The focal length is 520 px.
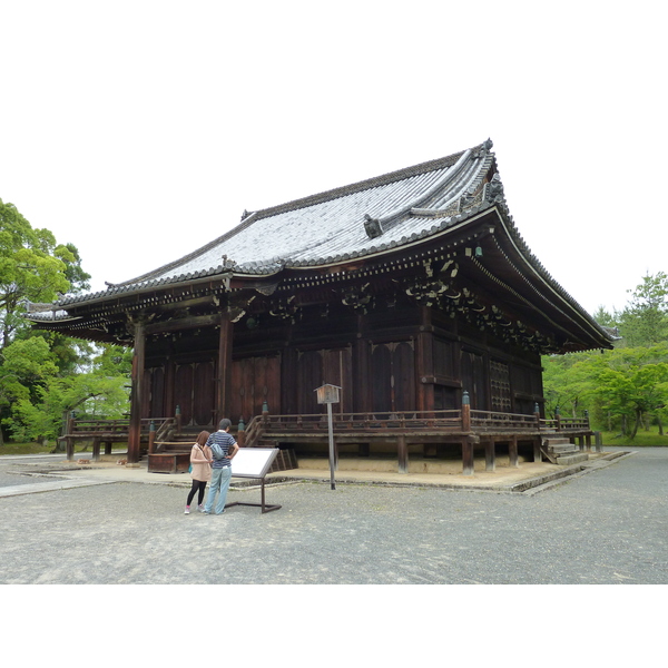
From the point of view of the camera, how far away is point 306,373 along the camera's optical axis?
49.5 ft

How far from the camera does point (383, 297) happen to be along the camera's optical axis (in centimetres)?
1375

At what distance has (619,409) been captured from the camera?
97.5ft

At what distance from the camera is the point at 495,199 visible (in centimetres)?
1045

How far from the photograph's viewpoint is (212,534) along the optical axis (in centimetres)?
613

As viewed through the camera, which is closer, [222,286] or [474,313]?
[222,286]

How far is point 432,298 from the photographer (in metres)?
12.9

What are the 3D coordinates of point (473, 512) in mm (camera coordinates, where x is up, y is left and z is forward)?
(-2592, -2027, 7613)

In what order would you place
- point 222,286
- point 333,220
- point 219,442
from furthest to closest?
point 333,220 > point 222,286 > point 219,442

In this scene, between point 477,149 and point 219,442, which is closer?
point 219,442

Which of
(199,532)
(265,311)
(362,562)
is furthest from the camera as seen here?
(265,311)

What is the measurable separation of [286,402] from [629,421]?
33.5 m

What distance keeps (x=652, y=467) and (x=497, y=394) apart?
502 centimetres

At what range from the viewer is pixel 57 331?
18312mm

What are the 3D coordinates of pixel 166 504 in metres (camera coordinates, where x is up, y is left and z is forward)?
(-2.74, 2.69, 8.41)

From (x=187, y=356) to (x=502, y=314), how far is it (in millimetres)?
10355

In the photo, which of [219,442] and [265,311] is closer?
[219,442]

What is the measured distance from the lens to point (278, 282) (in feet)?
43.2

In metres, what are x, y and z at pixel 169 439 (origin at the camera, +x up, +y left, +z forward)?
(-2.99, 4.66, 14.91)

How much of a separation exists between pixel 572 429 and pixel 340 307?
11.9m

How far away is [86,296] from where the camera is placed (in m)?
14.7

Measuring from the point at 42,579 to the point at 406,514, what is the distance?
15.2ft

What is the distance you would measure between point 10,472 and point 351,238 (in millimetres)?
11137
